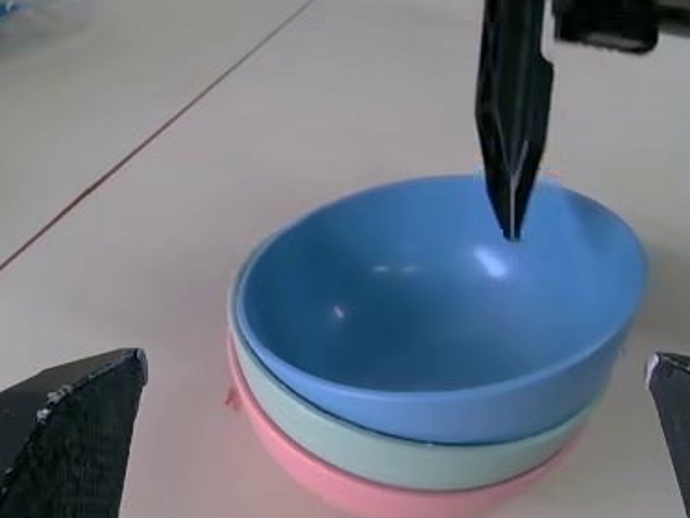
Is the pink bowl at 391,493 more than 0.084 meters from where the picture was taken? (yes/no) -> Yes.
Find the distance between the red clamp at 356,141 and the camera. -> I can't see the red clamp here.
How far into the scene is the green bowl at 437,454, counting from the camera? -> 0.192 meters.
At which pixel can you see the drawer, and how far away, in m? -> The camera can't see the drawer from here.
